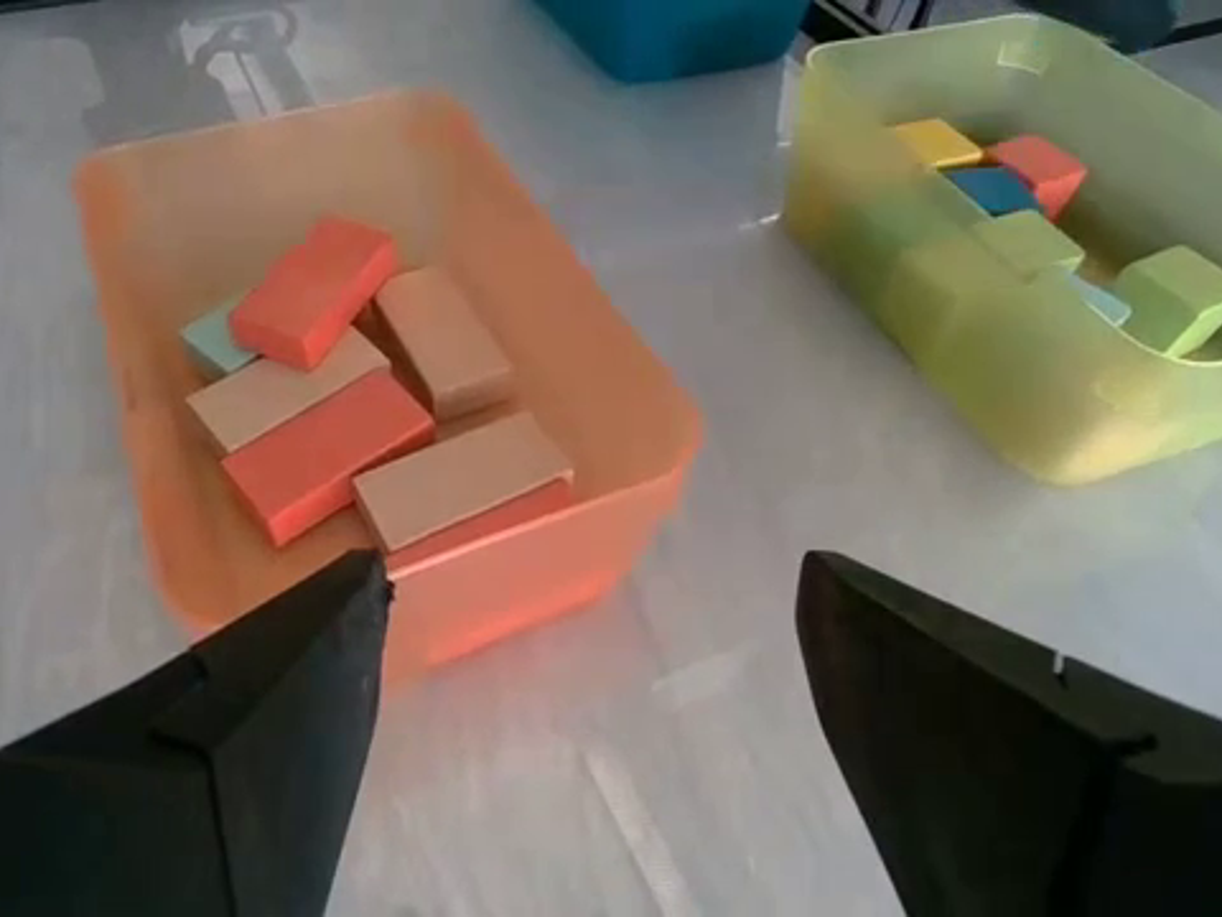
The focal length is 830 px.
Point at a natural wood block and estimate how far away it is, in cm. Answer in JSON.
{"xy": [444, 340], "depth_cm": 28.1}
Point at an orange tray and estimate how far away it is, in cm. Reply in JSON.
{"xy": [207, 199], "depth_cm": 27.8}
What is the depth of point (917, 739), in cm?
8.0
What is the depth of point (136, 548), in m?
0.25
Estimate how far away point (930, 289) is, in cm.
28.9
